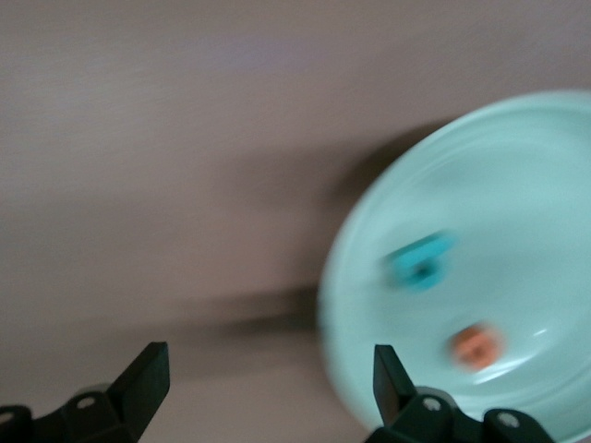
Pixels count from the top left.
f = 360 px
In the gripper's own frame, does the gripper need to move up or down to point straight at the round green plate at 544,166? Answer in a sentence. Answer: For pointing at the round green plate at 544,166, the required vertical shift in the end effector's frame is up.
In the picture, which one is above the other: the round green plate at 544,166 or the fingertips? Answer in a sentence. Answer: The round green plate at 544,166 appears above the fingertips in the picture.
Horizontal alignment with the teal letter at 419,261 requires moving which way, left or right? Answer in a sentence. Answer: The teal letter at 419,261 is positioned to the gripper's right.
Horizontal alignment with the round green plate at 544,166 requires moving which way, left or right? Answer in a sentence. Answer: The round green plate at 544,166 is positioned to the gripper's right.
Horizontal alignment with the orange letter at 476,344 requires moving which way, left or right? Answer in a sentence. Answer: The orange letter at 476,344 is positioned to the gripper's right.
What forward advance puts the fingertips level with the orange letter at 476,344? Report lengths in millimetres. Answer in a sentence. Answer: The approach depth from the fingertips to the orange letter at 476,344 is about 37 mm.
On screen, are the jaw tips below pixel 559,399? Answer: No.
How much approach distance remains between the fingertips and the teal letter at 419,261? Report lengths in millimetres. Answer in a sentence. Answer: Moving straight along its axis, the tool tip reaches the level of the teal letter at 419,261 after 28 mm.
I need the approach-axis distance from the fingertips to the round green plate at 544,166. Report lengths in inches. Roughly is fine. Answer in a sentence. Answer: Only counting the approach direction, the round green plate at 544,166 is forward of the fingertip plane by 1 in.
